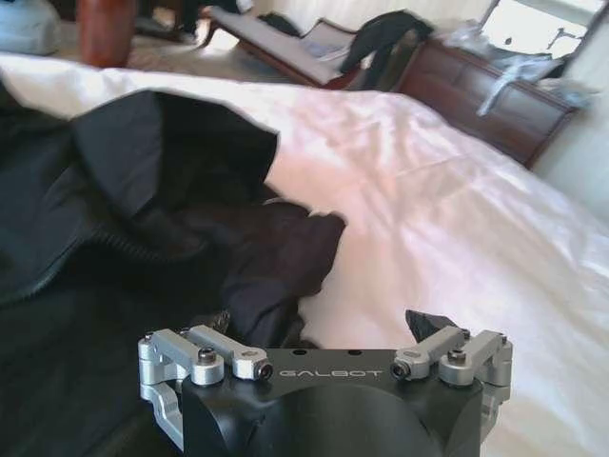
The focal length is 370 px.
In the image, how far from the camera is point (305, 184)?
526mm

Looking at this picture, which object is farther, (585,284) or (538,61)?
(538,61)

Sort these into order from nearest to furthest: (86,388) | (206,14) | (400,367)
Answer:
(400,367) < (86,388) < (206,14)

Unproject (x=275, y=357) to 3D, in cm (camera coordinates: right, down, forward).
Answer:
(-0.9, 4.7, 13.9)

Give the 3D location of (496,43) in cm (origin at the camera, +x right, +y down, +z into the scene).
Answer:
(137.5, -131.7, 259.4)

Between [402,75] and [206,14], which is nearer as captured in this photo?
[402,75]

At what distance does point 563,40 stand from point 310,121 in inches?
112.33

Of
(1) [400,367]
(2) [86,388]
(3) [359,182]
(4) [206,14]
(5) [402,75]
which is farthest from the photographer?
(4) [206,14]

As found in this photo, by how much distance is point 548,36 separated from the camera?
2.660m

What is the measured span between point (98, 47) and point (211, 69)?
8.644ft

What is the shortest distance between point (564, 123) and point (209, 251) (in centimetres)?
283.0

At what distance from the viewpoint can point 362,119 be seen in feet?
3.179

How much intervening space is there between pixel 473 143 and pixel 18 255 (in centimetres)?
136.4

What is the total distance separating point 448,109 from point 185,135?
9.200 ft

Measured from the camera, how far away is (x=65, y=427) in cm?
19.4

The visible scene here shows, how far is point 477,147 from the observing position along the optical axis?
128.4 centimetres

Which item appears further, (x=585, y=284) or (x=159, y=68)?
(x=159, y=68)

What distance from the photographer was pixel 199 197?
347 mm

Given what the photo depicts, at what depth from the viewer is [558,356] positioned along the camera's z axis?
1.359ft

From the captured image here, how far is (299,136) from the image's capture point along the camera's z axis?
0.643 m

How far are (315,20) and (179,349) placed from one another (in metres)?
4.193

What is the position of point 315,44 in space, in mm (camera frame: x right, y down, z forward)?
(138, -1703, 3386)

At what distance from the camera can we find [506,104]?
253.5cm
